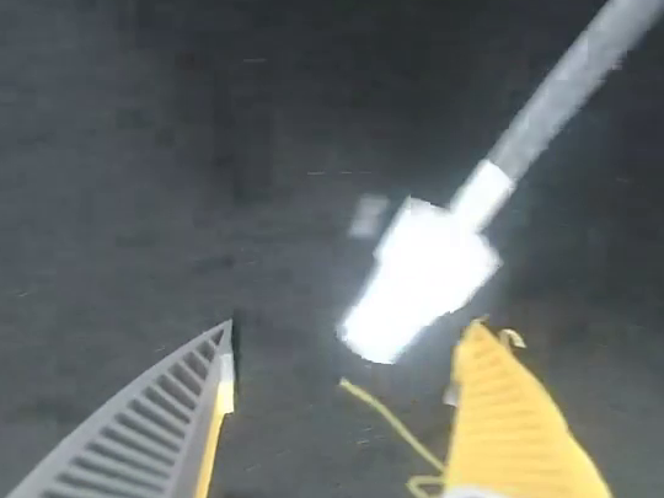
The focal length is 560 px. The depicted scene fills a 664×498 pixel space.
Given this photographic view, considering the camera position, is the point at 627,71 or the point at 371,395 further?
the point at 371,395

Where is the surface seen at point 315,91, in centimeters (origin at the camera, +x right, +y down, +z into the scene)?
(-0.4, -4.0, 14.4)

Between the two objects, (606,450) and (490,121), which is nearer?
(490,121)

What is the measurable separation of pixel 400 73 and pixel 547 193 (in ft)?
0.166

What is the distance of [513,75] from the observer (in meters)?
0.142

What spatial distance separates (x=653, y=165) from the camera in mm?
149

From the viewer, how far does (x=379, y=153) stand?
0.150m

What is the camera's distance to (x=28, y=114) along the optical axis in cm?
14.6

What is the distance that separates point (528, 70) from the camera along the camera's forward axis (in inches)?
5.55

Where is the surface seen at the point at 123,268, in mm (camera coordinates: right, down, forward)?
(-62, 6, 163)

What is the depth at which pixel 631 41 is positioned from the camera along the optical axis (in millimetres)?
138

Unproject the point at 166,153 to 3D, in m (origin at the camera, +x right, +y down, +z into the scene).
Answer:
(-0.045, -0.026, 0.149)

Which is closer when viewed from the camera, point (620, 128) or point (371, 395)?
point (620, 128)

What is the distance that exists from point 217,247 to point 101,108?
48mm

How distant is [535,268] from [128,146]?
0.384 feet

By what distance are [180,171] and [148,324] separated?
0.051 metres

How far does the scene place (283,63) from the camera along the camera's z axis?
141 mm

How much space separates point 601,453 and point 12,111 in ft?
0.664

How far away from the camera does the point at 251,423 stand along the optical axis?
0.185m

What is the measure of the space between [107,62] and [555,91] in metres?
0.112

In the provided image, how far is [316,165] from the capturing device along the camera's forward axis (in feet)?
0.496
